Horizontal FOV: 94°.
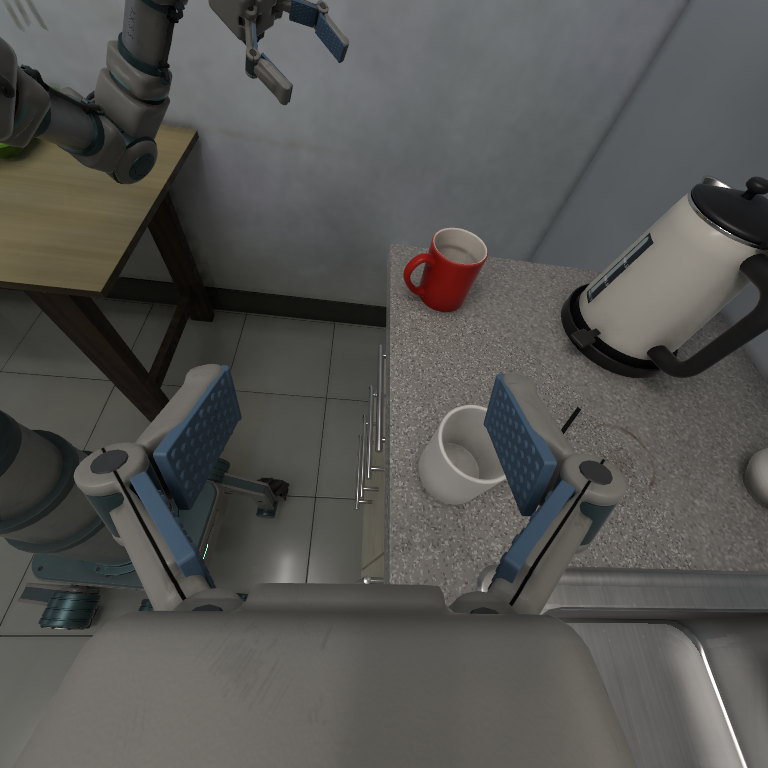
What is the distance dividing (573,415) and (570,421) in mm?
12

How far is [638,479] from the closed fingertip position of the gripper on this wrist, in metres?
0.47

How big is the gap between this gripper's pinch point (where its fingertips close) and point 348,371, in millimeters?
1422

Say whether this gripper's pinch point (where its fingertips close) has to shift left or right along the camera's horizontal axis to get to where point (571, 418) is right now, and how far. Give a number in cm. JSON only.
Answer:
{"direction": "right", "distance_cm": 26.1}

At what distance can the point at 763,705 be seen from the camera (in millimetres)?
442

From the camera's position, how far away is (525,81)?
0.90 meters

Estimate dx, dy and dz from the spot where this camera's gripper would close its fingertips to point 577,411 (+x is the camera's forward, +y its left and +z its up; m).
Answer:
(0.350, -0.273, -0.034)

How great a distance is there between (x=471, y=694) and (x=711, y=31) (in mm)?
1212

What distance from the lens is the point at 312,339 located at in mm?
1611

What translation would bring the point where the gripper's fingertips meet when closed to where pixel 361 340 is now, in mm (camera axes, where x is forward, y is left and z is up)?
(1512, 97, 206)

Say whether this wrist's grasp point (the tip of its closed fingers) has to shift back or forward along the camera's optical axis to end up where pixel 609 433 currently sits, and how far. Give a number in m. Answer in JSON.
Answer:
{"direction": "forward", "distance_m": 0.342}

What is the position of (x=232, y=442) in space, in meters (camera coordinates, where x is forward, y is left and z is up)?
(1.314, 0.562, -0.217)

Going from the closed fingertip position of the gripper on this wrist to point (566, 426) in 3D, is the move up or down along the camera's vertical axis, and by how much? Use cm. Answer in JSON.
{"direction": "down", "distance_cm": 5.3}

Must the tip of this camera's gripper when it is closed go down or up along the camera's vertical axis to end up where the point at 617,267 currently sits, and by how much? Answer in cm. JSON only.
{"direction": "up", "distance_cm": 16.6}

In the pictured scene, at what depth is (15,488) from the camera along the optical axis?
433 millimetres

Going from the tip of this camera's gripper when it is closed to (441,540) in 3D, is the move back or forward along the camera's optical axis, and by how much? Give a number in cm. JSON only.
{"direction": "forward", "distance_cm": 24.0}

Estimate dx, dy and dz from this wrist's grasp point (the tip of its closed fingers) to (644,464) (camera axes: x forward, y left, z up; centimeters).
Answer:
(32.5, -34.7, -10.1)

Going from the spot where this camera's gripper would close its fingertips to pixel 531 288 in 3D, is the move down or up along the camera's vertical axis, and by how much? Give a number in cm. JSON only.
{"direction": "up", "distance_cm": 16.9}

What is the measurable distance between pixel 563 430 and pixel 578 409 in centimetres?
4.6
